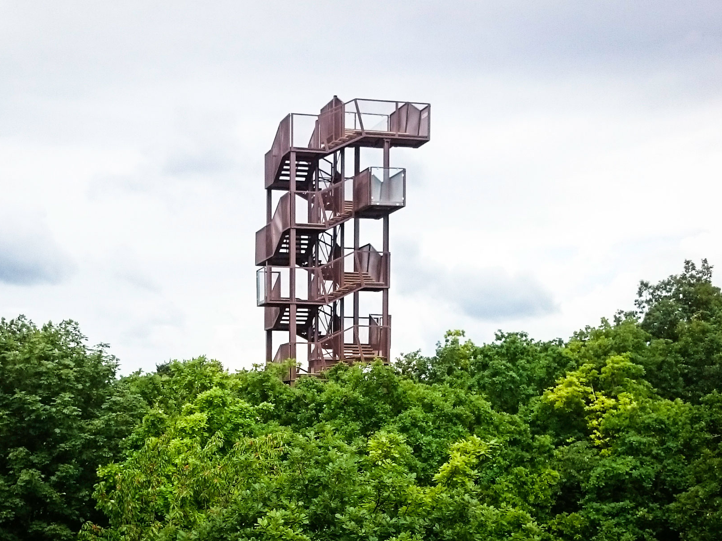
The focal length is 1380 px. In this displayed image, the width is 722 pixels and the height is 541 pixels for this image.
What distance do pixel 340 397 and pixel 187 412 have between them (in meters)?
4.86

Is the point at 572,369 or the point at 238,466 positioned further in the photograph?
the point at 572,369

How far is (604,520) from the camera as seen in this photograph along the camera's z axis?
4260cm

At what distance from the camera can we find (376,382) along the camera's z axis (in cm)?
4225

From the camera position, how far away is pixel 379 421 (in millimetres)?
41475

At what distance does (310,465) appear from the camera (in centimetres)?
2887

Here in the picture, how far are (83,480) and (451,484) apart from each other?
1451 centimetres

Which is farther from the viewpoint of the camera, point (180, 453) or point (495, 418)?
point (495, 418)

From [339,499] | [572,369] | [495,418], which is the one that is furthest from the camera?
[572,369]

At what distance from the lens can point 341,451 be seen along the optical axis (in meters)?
31.8

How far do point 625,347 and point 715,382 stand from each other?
152 inches

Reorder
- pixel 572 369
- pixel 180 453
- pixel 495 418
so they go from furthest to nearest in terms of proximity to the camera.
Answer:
pixel 572 369
pixel 495 418
pixel 180 453

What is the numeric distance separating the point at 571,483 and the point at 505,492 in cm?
434

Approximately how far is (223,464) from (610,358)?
19602mm

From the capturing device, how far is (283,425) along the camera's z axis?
42135mm

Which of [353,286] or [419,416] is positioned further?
[353,286]

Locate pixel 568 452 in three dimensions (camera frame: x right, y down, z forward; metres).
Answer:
(6.62, 5.84, 44.35)

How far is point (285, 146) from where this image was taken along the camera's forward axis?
2021 inches

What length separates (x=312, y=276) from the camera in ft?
166

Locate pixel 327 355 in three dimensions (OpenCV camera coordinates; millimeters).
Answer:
(-1205, 3024, 49236)

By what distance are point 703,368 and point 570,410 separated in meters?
7.12

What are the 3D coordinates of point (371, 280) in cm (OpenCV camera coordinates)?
(35, 37, 4860)

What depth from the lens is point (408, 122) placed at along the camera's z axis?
48920 millimetres
